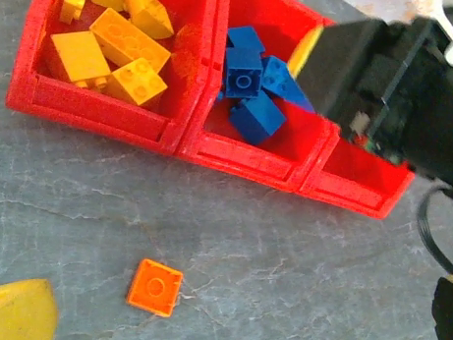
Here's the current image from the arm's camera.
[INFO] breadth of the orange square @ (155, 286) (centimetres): 3.3
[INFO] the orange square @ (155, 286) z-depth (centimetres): 27.8
